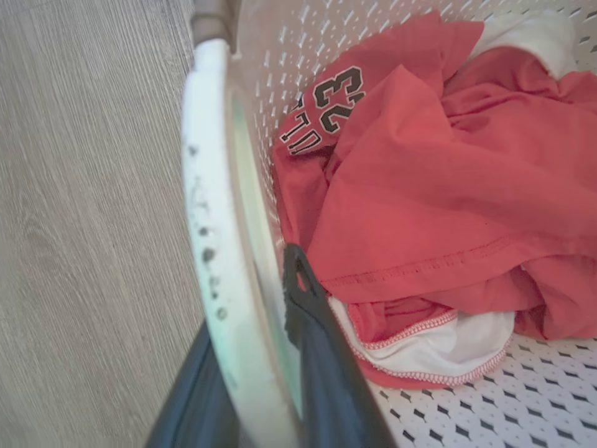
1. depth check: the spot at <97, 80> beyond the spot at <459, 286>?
yes
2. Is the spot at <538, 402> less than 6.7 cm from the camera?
no
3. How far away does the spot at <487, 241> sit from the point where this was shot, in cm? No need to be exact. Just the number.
15
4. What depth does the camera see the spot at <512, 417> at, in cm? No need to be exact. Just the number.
15
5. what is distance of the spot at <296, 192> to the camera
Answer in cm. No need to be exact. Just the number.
18
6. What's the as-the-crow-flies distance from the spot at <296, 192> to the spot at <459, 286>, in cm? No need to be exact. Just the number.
10
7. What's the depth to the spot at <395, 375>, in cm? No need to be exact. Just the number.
17
